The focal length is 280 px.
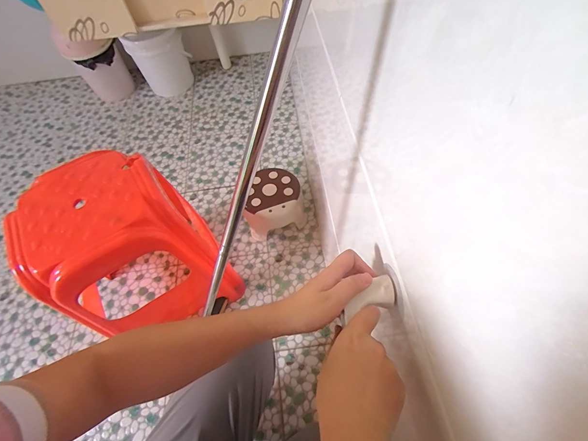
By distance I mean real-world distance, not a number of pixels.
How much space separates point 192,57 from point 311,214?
1.067m

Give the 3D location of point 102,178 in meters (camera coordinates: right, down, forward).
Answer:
(-0.385, -0.085, 0.560)

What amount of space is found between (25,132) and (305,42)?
1462 mm

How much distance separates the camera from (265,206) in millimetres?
883

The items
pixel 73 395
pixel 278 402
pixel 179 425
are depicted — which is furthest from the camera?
pixel 278 402

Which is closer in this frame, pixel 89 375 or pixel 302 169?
pixel 89 375

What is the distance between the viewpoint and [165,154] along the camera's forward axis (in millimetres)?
1214

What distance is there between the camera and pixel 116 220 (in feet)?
1.674

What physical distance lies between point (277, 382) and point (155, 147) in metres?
1.061

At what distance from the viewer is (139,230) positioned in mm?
508

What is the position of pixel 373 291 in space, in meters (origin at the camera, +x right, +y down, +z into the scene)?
(0.085, 0.077, 0.303)

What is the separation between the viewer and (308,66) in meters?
1.465

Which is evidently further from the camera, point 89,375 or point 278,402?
point 278,402

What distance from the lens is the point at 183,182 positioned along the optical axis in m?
1.127

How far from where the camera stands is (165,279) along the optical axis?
0.917 m

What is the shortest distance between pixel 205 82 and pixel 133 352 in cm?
149.2

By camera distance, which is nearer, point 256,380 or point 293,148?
point 256,380

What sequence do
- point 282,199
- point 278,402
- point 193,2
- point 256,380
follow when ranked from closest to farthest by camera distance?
point 256,380, point 278,402, point 282,199, point 193,2

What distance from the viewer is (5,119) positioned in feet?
4.507

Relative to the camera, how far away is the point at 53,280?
47.9cm

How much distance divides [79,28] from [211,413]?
1.249 m

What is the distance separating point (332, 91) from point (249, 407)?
4.264ft

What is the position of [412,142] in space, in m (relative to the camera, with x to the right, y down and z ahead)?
(0.491, -0.322, 1.170)
